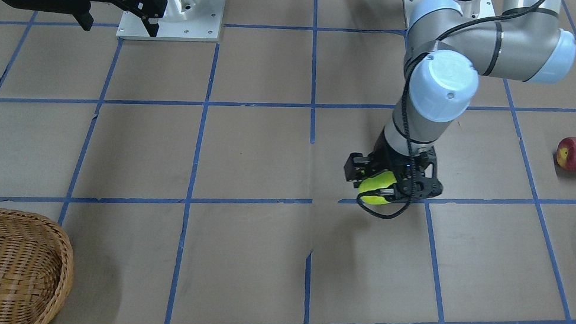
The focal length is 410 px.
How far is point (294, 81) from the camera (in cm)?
100.0
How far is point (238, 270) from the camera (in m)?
0.777
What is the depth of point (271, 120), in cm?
94.4
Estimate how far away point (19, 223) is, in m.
0.742
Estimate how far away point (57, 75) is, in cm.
98.1
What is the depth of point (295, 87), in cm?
99.3
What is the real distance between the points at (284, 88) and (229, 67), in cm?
15.2
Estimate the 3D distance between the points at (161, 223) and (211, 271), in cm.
14.4
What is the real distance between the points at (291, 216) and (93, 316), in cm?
38.4
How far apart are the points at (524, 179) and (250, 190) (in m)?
0.592
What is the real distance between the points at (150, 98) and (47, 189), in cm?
27.7
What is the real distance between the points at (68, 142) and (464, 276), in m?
0.875
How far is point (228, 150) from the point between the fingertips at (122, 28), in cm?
37.5
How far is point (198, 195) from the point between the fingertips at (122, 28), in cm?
38.1
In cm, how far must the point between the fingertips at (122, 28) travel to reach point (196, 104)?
38.3
